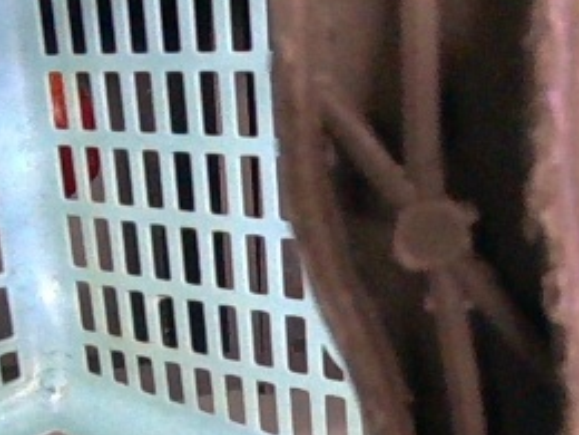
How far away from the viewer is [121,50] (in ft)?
0.99

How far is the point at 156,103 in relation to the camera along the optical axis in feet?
1.05

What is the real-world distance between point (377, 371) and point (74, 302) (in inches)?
12.17

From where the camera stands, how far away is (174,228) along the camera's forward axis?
326 mm

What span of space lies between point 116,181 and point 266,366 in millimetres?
90

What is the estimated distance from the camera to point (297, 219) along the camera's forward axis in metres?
0.08

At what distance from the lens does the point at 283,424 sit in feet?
1.04

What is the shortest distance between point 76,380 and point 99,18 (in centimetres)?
14.6

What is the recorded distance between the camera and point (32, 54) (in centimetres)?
34.7

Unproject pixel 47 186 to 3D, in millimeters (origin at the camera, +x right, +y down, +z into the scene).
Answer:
(-94, -11, 358)

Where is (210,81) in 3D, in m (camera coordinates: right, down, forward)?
(-0.026, -0.044, 0.307)

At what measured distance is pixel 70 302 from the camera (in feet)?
1.21

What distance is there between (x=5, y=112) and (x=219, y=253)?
0.10 m

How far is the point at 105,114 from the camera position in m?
0.34

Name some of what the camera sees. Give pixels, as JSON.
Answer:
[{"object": "handle", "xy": [446, 226]}]
